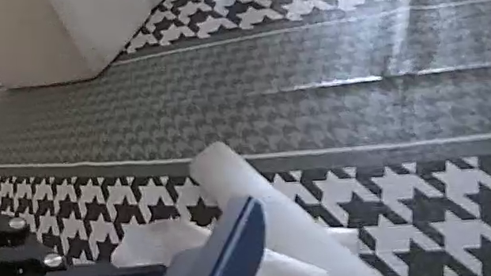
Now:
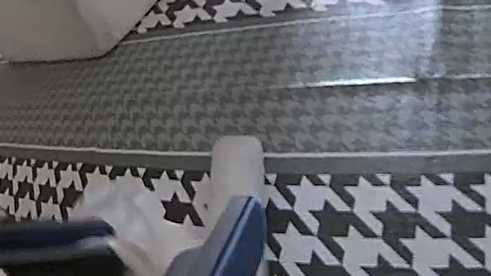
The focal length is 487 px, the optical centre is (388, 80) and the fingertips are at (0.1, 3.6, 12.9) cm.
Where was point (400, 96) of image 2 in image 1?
[367, 94]
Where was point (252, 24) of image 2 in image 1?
[232, 37]
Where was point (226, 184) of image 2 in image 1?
[205, 188]
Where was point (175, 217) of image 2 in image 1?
[160, 219]
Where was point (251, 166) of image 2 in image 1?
[227, 170]
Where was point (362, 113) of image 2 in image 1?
[331, 112]
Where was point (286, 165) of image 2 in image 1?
[261, 165]
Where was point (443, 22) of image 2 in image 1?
[410, 22]
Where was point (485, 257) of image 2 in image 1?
[445, 240]
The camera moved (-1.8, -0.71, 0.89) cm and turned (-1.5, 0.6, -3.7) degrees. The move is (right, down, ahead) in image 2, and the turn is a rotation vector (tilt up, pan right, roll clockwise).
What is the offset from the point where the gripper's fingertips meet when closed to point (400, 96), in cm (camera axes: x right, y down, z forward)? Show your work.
In image 1: (367, 94)
Lens distortion: small
With the camera's turn undone = (367, 94) rotated by (1.5, -0.6, 3.7) degrees = (361, 80)
Shift in x = 361 - 400 = -39 px
Pixels from centre = 361 - 388 = -27 px
Depth = (focal length * move right - pixels from centre * move ahead) / shift = (487 * (-1.8) - (-27) * 0.89) / (-39) = (-876.6 - (-24.03)) / (-39) = -852.57 / (-39) = 21.9 cm
Right of the camera = (x - centre x) * depth / focal length = (400 - 388) * 21.9 / 487 = 0.5 cm
Down from the camera = (y - centre y) * depth / focal length = (96 - 80) * 21.9 / 487 = 0.7 cm
Offset = (right, down, depth) - fingertips = (0.5, 0.7, 21.9) - (0.1, 3.6, 12.9) = (0.4, -2.9, 9.0) cm
Between the fingers? no
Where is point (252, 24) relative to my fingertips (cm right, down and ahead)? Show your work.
In image 1: (232, 37)
Lens distortion: too large to triangulate
Depth by eye: about 29.6 cm
Right of the camera: about -8.5 cm
Down from the camera: about -3.5 cm
Offset = (right, down, depth) - fingertips = (-8.5, -3.5, 29.6) - (0.1, 3.6, 12.9) = (-8.6, -7.1, 16.7) cm
Between the fingers? no
